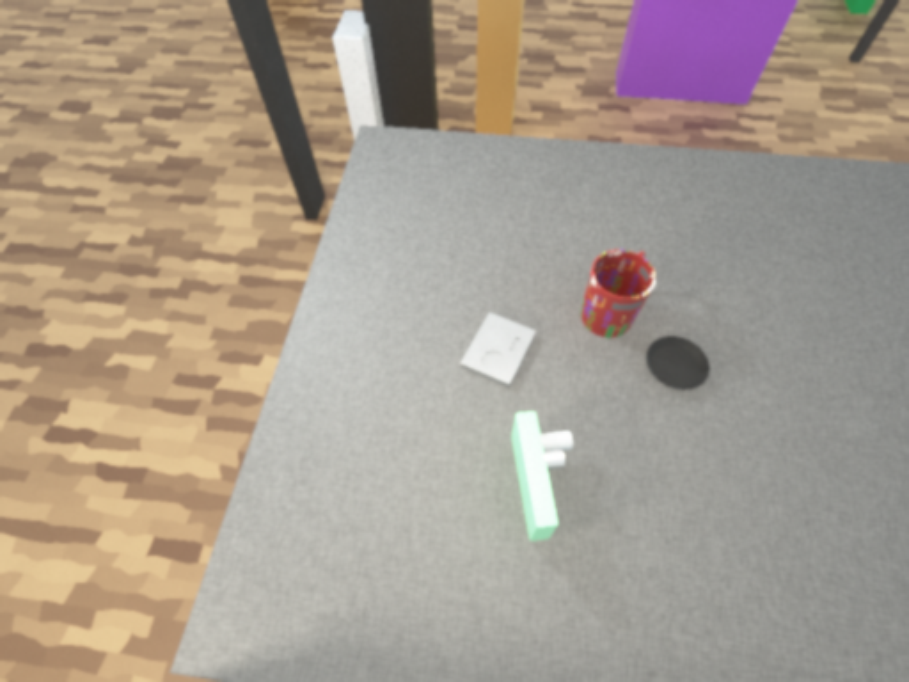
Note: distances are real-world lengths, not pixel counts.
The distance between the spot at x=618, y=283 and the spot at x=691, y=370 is 18 centimetres.
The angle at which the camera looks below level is 59°.
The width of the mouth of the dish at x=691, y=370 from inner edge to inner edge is 9 centimetres.
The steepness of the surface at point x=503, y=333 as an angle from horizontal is 1°.
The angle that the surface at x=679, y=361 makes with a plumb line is 90°.
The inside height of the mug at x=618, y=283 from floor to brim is 11 centimetres.
